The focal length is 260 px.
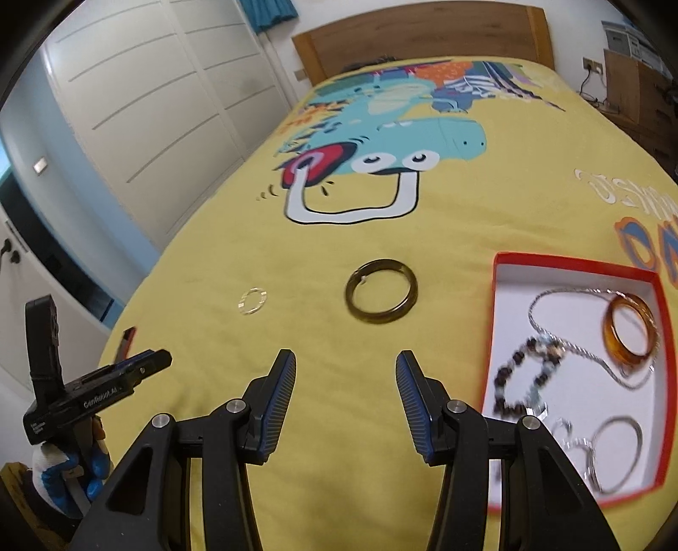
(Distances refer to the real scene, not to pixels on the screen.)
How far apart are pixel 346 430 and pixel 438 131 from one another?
1.881ft

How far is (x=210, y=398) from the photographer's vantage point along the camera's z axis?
264 mm

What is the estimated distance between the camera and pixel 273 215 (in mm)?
448

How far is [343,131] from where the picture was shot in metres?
0.620

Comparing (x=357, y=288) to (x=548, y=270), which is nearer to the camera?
(x=548, y=270)

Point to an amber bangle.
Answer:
[629,330]

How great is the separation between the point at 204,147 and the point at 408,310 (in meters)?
1.262

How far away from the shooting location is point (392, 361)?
0.725ft

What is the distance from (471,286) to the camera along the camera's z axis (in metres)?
0.233

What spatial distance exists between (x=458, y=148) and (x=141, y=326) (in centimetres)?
73.5

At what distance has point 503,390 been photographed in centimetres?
16.8

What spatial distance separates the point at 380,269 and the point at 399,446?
0.181 metres

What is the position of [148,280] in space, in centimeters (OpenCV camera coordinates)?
(-54.0, -2.5, 56.9)

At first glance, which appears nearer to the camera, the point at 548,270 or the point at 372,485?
the point at 372,485

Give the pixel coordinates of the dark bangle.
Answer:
(381, 291)

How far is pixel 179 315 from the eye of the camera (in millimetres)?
386

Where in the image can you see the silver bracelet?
[252, 301]

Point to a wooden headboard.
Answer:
(423, 34)

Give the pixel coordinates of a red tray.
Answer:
(495,322)

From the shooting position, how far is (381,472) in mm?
168

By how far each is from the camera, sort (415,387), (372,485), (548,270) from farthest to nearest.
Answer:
(548,270) > (372,485) > (415,387)

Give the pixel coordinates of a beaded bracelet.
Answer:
(525, 381)

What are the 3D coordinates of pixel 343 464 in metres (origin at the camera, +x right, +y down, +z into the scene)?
(-0.002, 0.145, 0.182)
